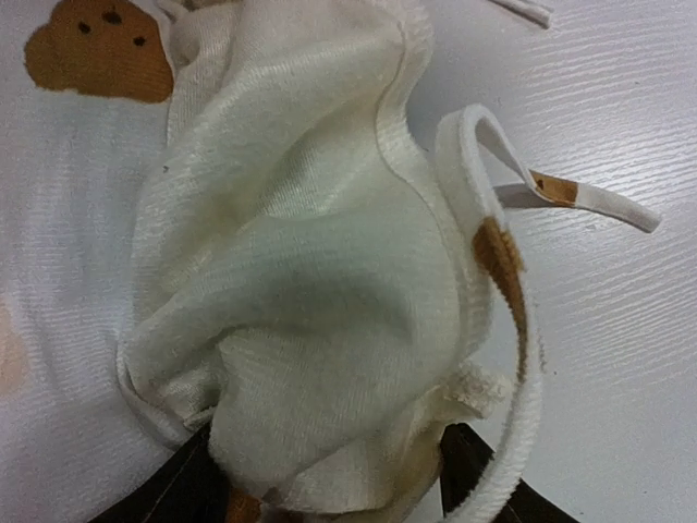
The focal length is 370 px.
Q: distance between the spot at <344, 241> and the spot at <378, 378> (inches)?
Estimated: 1.0 in.
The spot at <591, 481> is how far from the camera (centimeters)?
Roughly 13.5 cm.
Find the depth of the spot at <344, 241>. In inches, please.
I'd say 2.7 in.
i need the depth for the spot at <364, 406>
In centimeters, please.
Its depth is about 6.6 cm.
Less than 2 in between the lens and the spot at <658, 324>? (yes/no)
no
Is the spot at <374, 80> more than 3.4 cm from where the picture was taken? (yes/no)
yes
